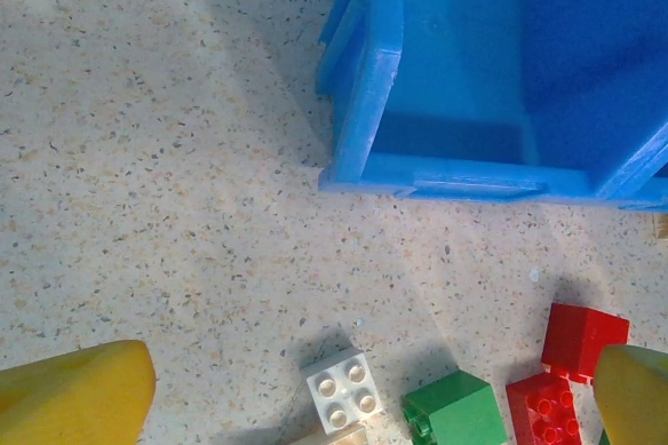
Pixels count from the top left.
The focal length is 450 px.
* **range to the small white brick near (341,387) (centimetres):** 22.2
* **fingertip centering move for the small white brick near (341,387) (centimetres; positive means right and up):** -1.5, -10.9
* **the green lego near (453,415) offset from fingertips (centimetres; count right and up and forward as positive):** 4.2, -12.5, 8.5
